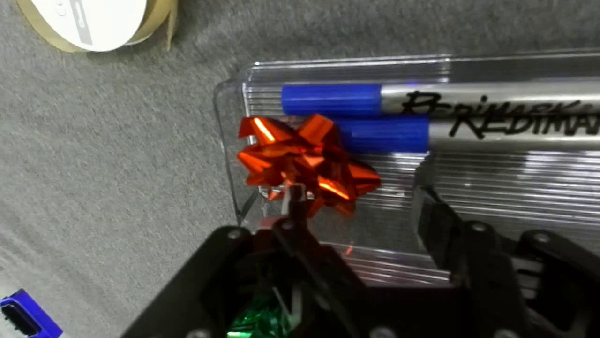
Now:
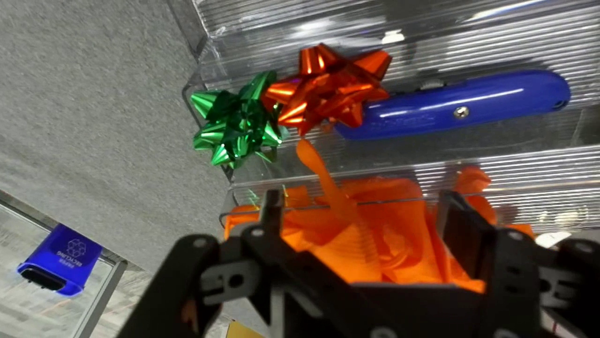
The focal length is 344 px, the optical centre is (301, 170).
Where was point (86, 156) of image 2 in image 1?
[93, 260]
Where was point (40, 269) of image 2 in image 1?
[21, 308]
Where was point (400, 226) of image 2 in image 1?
out of view
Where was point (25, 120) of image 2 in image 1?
[46, 211]
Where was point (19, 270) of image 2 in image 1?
[2, 304]
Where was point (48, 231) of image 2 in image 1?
hidden
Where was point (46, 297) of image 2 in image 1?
[16, 336]
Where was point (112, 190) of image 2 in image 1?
[107, 299]
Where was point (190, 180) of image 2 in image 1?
hidden
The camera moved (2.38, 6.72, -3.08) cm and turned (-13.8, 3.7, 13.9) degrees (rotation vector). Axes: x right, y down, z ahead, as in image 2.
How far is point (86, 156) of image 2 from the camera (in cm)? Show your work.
In image 1: (93, 260)
Lens distortion: small
Without the rotation = (93, 260) rotated by (13.8, -3.7, -13.9) degrees = (91, 227)
Disparity in y = 227 - 156 = 71 px
Pixels from centre = 227 - 170 = 57 px
Depth = (focal length * move down - pixels from centre * move ahead) / disparity = (344 * 6.72 - 57 * (-3.08)) / 71 = (2311.68 - (-175.56)) / 71 = 2487.24 / 71 = 35.0 cm
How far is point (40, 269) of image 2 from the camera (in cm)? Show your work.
In image 1: (21, 308)
Lens distortion: small
Without the rotation = (21, 308) rotated by (13.8, -3.7, -13.9) degrees = (40, 286)
Disparity in y = 286 - 269 = 17 px
Pixels from centre = 286 - 170 = 116 px
Depth = (focal length * move down - pixels from centre * move ahead) / disparity = (344 * 6.72 - 116 * (-3.08)) / 17 = (2311.68 - (-357.28)) / 17 = 2668.96 / 17 = 157.0 cm
